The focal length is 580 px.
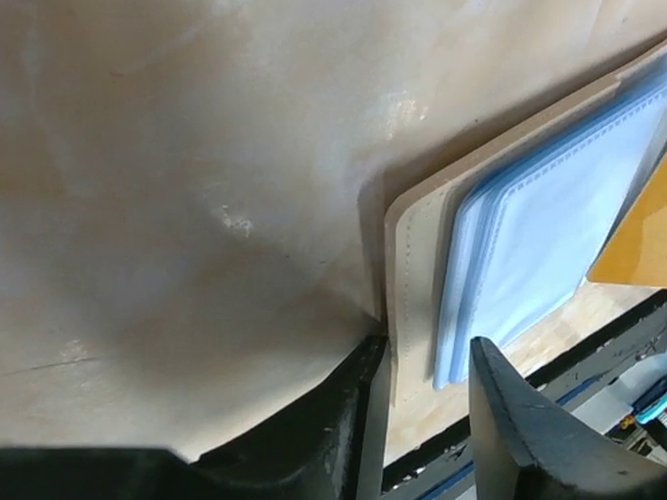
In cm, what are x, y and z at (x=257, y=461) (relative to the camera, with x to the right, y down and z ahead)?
(-0.9, 2.6, 7.1)

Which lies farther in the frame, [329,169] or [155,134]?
[329,169]

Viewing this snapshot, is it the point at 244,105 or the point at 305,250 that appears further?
the point at 305,250

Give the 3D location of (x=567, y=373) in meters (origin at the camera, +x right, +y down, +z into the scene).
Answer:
(0.144, 0.076, 0.340)

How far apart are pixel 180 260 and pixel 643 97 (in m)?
0.102

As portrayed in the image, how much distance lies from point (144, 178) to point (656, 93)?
0.360 ft

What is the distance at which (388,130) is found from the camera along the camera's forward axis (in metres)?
0.094

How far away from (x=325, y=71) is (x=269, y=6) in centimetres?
1.3

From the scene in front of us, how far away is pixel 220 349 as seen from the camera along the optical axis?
0.365 ft

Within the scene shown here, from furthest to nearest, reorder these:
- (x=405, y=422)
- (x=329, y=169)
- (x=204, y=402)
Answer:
(x=405, y=422) → (x=204, y=402) → (x=329, y=169)

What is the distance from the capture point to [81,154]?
0.069m

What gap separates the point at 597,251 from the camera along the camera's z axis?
17.8 centimetres

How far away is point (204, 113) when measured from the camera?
2.90 inches

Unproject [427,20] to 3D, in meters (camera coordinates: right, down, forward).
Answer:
(0.013, -0.032, 0.082)

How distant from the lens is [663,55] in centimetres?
12.1

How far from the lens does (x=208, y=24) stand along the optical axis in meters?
0.066

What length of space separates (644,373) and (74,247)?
674 mm

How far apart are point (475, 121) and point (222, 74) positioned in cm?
5.2

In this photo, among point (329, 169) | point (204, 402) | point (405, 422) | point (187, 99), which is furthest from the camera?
point (405, 422)

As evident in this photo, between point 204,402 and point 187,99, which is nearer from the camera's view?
point 187,99

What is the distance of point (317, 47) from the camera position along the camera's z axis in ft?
0.248

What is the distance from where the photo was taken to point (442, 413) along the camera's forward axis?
23.6cm

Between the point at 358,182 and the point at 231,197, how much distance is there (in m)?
0.023
